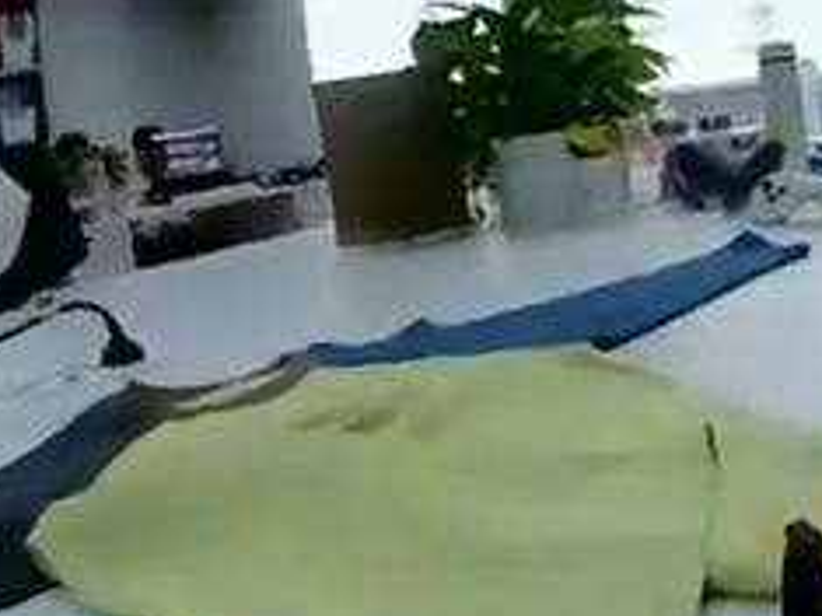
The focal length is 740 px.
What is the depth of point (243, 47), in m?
5.261
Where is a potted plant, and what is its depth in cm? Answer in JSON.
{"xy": [547, 75], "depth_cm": 97.8}
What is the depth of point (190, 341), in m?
0.640
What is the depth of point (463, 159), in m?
1.123
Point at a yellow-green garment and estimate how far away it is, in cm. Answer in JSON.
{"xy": [515, 523], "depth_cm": 26.4}
